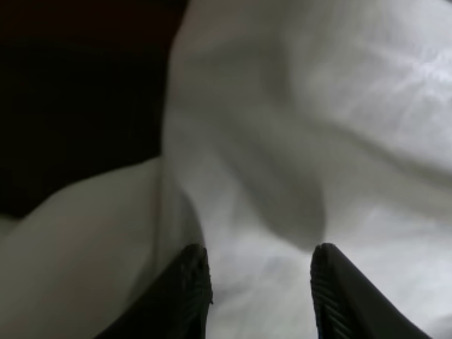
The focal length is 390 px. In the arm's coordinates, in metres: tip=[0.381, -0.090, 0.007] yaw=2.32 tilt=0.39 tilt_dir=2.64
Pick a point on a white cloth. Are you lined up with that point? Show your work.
White cloth: pixel (404, 125)
Going straight down, the gripper lands at: (251, 251)
Error right in the image: about 0.049 m
Error up in the image: about 0.027 m
Image right, in the arm's axes = (cos(yaw), sin(yaw)) = (cos(2.32), sin(2.32)) = (-0.681, 0.732)
Image up, in the arm's axes = (-sin(yaw), cos(yaw)) = (-0.732, -0.681)
Move = error right * image right + error up * image up = 0.049 * (-0.681, 0.732) + 0.027 * (-0.732, -0.681) = (-0.053, 0.017) m
New position = tip + move = (0.381, -0.090) + (-0.053, 0.017) = (0.328, -0.073) m
Distance to move = sqrt((-0.053)^2 + 0.017^2) = 0.056 m
Lined up (within 0.02 m)? 0.056 >= 0.02, so no
